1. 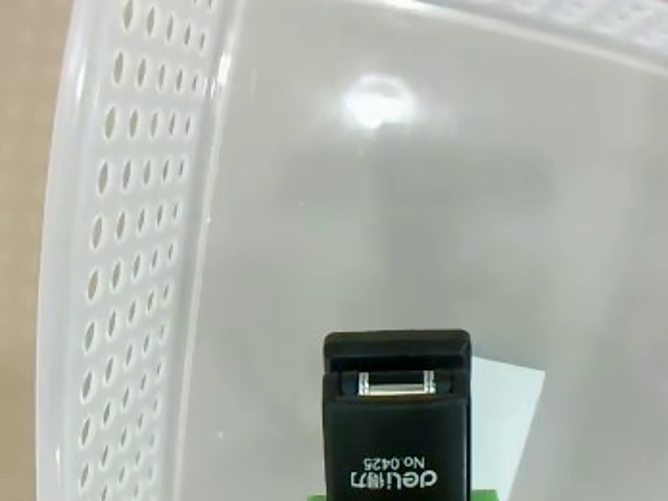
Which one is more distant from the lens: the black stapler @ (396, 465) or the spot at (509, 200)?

The spot at (509, 200).

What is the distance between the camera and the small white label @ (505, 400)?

8.2 inches.

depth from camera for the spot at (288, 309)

8.3 inches.

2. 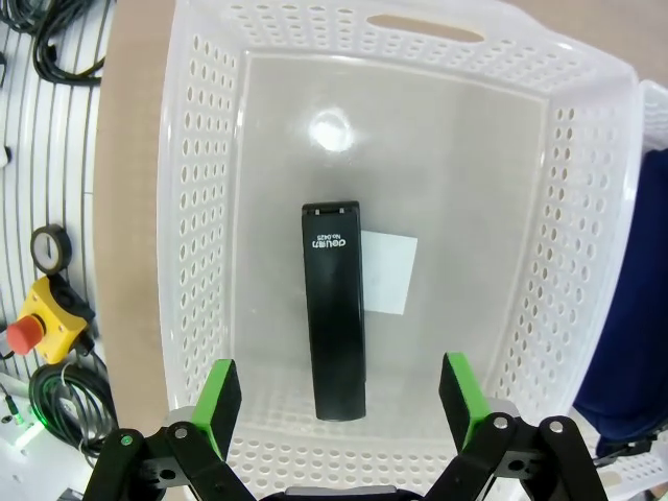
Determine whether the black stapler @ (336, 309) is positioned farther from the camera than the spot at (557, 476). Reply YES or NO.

YES.

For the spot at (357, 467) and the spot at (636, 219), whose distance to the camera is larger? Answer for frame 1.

The spot at (636, 219).

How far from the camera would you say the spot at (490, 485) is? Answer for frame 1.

8.3 inches.

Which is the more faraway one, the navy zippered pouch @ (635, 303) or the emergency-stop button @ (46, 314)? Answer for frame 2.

The emergency-stop button.

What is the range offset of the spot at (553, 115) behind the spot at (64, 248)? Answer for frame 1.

2.2 inches.

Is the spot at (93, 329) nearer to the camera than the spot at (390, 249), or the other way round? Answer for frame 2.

The spot at (390, 249).

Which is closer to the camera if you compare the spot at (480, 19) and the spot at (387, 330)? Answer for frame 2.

The spot at (480, 19).

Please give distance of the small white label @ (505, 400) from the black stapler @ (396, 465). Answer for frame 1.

4.1 inches.

